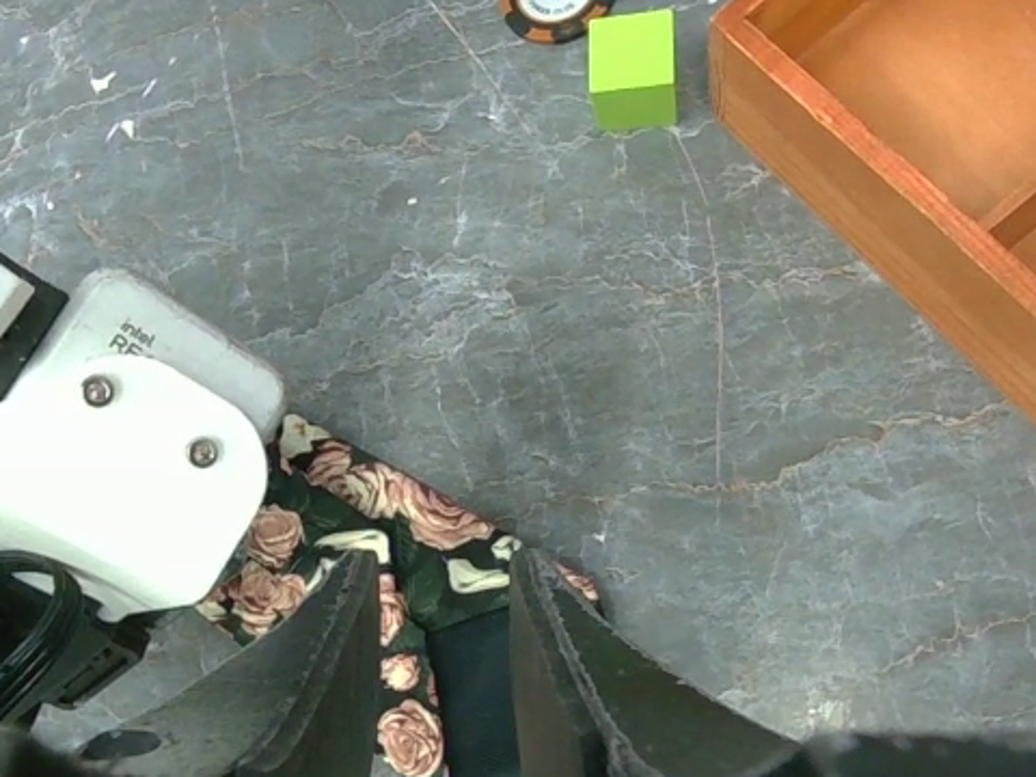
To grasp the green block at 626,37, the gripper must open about 2.5 cm.
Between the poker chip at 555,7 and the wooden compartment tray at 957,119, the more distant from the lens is the poker chip.
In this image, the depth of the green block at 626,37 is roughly 27.5 cm.
